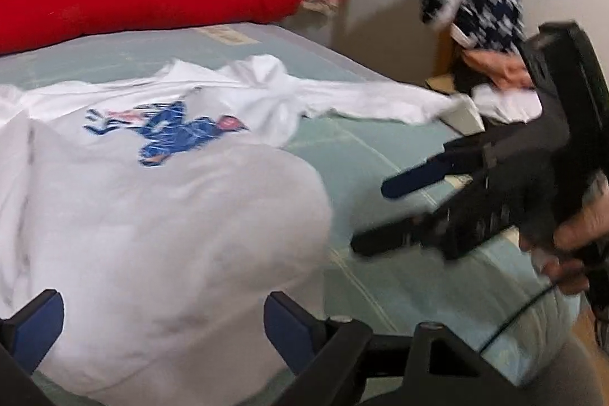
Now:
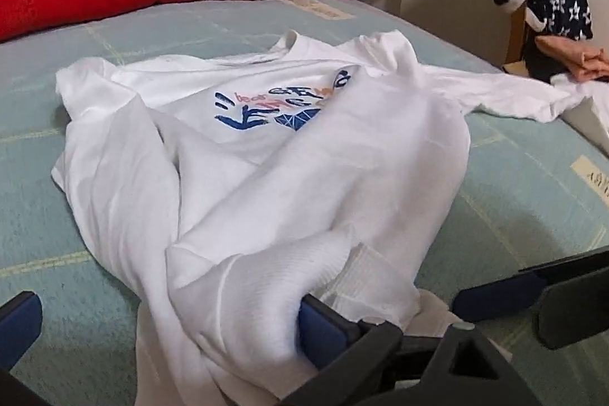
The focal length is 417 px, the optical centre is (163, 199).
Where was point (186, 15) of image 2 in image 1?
[104, 46]
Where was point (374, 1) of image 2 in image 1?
[321, 24]
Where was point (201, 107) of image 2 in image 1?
[76, 121]
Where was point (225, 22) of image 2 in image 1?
[133, 51]
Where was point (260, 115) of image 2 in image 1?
[116, 123]
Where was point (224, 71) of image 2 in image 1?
[105, 93]
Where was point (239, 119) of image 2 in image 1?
[100, 127]
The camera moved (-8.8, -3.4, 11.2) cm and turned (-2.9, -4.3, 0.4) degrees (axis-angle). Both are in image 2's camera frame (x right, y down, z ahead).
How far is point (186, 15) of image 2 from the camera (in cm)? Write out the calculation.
In image 1: (104, 46)
Lens distortion: too large to triangulate
Depth by eye: about 56.5 cm
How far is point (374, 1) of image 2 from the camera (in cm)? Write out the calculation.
In image 1: (321, 24)
Lens distortion: too large to triangulate
Depth by eye: about 175.9 cm
